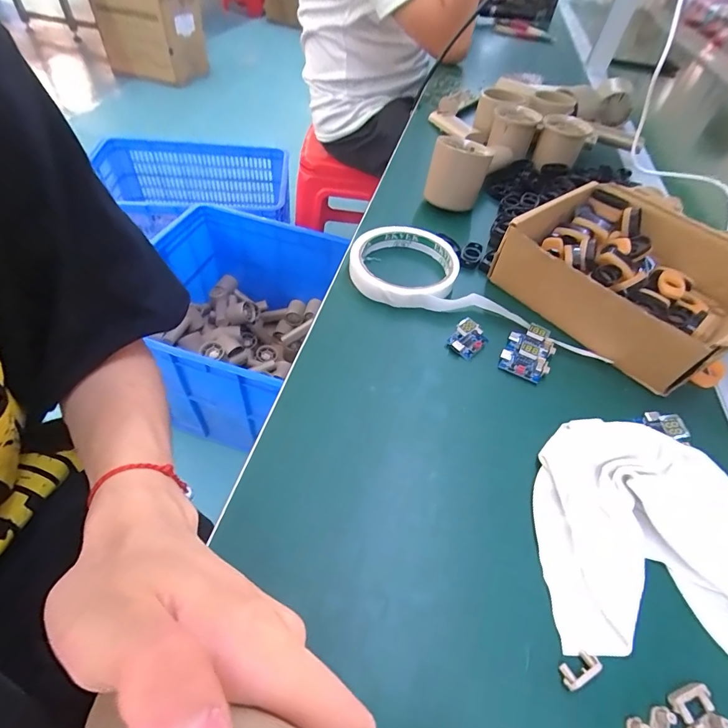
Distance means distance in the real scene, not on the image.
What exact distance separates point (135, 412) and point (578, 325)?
1.024 feet

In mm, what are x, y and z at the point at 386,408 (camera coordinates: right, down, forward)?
(15, 30, 270)

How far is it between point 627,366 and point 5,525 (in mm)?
435

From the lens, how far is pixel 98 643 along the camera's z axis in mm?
108

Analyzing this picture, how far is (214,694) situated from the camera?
10.2 centimetres

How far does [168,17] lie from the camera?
1.860m

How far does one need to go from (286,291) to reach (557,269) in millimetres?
920

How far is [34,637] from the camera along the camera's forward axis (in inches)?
9.45

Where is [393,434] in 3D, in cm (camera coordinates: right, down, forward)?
(1.9, 4.6, 26.3)

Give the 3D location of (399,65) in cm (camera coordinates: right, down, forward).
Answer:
(7.4, -62.8, 85.3)

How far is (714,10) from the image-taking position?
1694mm

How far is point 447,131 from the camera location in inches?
21.60

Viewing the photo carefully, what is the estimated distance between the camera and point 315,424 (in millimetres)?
274

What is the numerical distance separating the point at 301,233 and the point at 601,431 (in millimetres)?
892

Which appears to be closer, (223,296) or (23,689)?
(23,689)

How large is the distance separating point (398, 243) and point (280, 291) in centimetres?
80.9

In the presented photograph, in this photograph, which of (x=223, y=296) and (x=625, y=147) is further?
(x=223, y=296)

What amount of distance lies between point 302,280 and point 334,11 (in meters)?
0.555

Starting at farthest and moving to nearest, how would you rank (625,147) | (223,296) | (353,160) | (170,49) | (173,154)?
1. (170,49)
2. (173,154)
3. (223,296)
4. (353,160)
5. (625,147)

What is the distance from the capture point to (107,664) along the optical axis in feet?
0.333

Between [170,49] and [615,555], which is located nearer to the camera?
[615,555]

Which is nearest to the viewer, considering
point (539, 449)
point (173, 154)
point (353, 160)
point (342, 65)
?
point (539, 449)

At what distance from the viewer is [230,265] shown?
1127 mm
